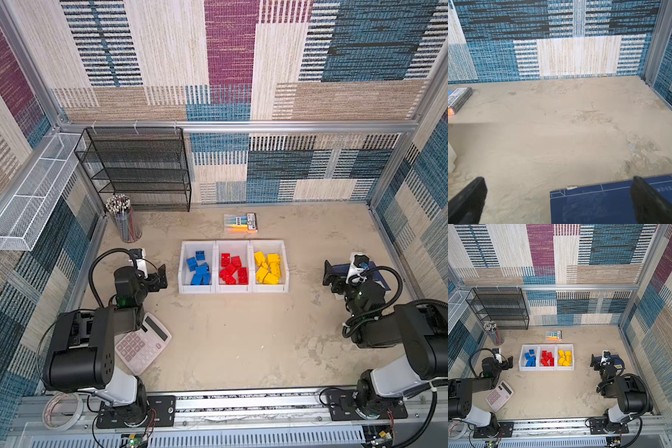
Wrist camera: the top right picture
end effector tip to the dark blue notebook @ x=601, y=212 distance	113 millimeters.
